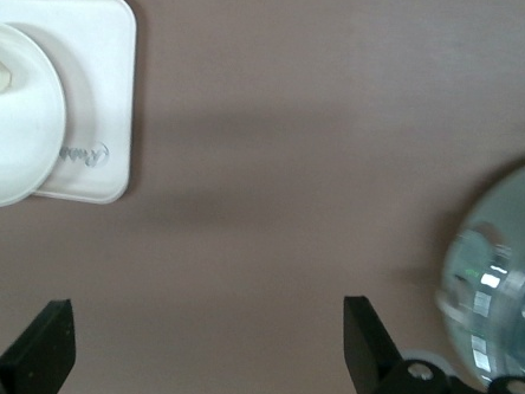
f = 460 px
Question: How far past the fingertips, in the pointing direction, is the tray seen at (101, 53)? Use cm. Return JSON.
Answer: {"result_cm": 33.9}

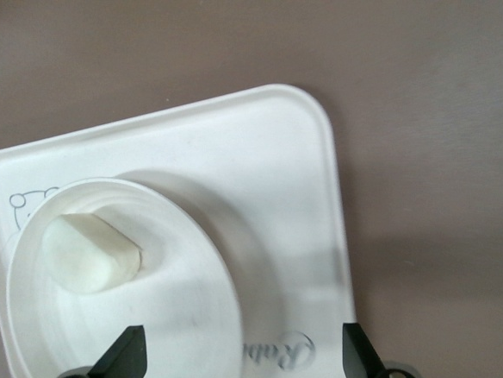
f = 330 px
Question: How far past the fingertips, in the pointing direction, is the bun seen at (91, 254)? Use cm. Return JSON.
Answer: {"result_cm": 6.7}

